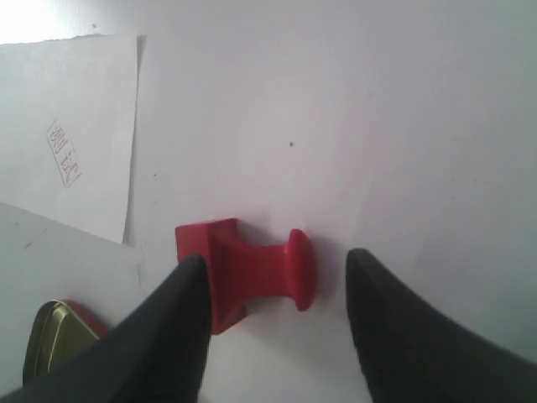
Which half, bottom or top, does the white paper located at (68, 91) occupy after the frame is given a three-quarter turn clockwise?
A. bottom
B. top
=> A.
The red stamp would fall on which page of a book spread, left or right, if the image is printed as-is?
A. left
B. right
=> A.
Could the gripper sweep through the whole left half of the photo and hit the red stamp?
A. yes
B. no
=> A.
